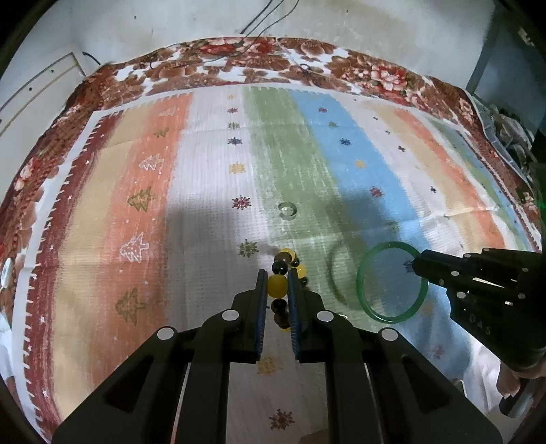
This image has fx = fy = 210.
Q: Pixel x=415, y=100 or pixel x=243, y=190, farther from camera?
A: Pixel x=415, y=100.
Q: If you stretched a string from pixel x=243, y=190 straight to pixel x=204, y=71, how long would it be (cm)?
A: Roughly 50 centimetres.
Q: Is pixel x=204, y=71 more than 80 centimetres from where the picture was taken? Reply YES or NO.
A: NO.
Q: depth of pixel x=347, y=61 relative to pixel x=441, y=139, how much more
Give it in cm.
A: Roughly 13 centimetres.
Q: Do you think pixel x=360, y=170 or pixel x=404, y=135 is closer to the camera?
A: Pixel x=360, y=170.
